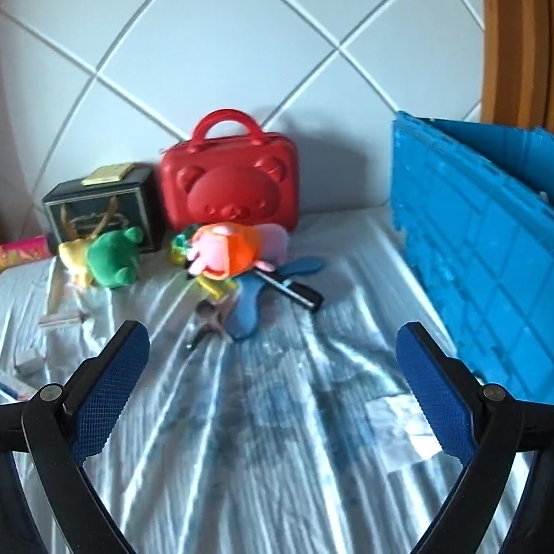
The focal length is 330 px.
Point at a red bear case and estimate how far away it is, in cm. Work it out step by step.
Location: (243, 180)
Edges: (159, 169), (298, 169)
Apparent span = 298 - 159 = 139 px
Actual span ≈ 28.2 cm
Depth = focal length × actual span / apparent span = 330 × 28.2 / 139 = 66.9 cm
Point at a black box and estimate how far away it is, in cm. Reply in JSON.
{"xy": [138, 197], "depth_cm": 65.1}
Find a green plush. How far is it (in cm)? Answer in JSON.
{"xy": [114, 253], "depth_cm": 58.5}
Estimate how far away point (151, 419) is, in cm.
36.6
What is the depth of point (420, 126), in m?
0.47
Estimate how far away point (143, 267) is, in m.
0.67
